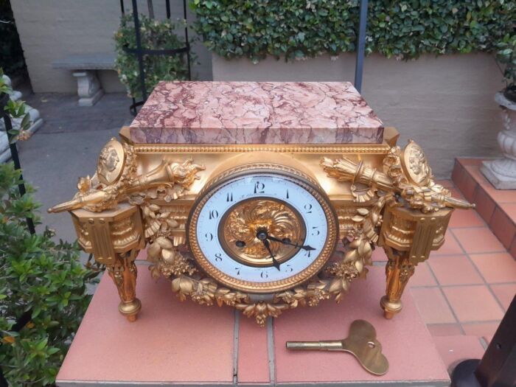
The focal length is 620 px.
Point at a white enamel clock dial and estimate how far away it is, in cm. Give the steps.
Position in the image: (262, 231)
Edge pixels: (189, 234), (334, 227)
Size in the image = √((334 − 189)² + (234 − 227)²) = 145 px
Physical size ≈ 12.3 cm
Depth = focal length × physical size / size in the image = 620 × 12.3 / 145 = 52.6 cm
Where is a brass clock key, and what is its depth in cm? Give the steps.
Position in the image: (353, 346)
Edge pixels: (287, 341), (386, 357)
Size in the image = √((386 − 287)² + (357 − 341)²) = 100 px
Physical size ≈ 9.2 cm
Depth = focal length × physical size / size in the image = 620 × 9.2 / 100 = 57.0 cm
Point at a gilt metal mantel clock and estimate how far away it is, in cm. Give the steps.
Position in the image: (259, 197)
Edge pixels: (52, 208), (471, 206)
Size in the image = √((471 − 52)² + (208 − 206)²) = 419 px
Physical size ≈ 35.4 cm
Depth = focal length × physical size / size in the image = 620 × 35.4 / 419 = 52.4 cm
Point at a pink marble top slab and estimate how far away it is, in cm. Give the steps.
Position in the image: (256, 114)
Edge pixels: (138, 114), (375, 114)
Size in the image = 375 − 138 = 237 px
Physical size ≈ 20.6 cm
Depth = focal length × physical size / size in the image = 620 × 20.6 / 237 = 53.9 cm
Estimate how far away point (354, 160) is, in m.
0.53
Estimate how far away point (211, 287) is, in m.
0.56
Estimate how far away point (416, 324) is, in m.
0.60
